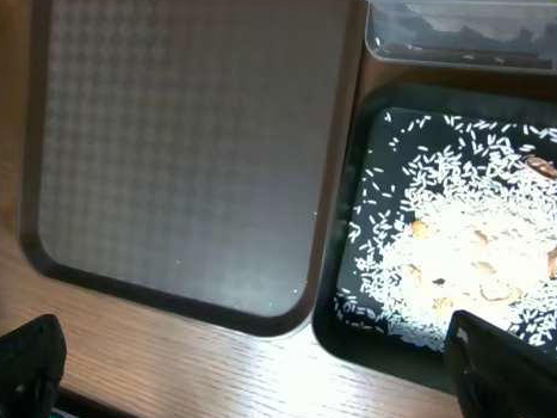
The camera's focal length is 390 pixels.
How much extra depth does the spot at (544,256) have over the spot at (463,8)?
Roughly 2.3 in.

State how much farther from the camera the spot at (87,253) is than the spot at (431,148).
Around 3.1 in deeper.

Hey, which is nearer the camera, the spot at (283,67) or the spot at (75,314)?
The spot at (283,67) is closest.

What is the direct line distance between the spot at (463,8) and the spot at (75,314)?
My estimate is 15.6 in.

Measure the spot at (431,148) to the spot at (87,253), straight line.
Looks like 12.2 in.

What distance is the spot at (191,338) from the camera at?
Roughly 13.2 in.

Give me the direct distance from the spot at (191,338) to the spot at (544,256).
Close to 10.7 in.

